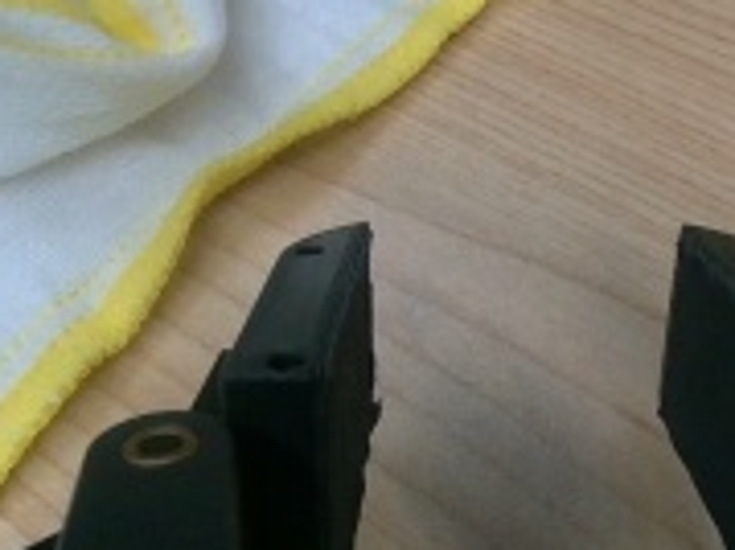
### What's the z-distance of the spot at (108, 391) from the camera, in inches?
5.1 in.

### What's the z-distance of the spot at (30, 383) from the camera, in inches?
5.0 in.

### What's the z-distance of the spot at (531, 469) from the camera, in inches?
4.6 in.

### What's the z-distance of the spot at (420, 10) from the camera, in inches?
6.1 in.

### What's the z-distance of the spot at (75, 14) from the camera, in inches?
5.2 in.

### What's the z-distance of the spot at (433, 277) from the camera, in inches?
5.2 in.

